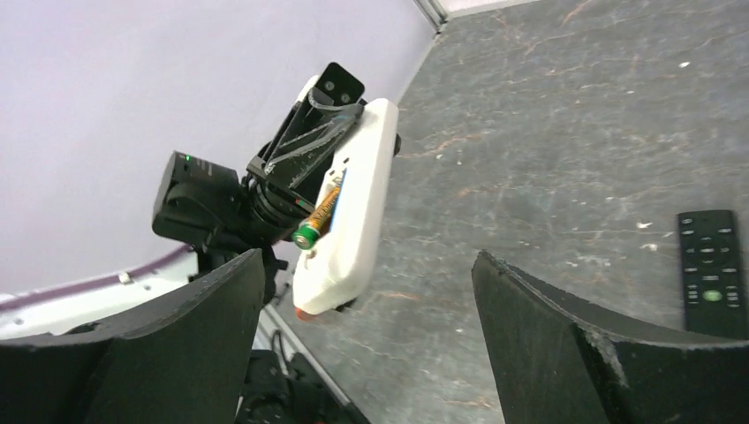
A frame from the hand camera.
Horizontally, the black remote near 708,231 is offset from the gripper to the right.
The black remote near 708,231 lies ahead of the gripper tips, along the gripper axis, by 11.6 centimetres.
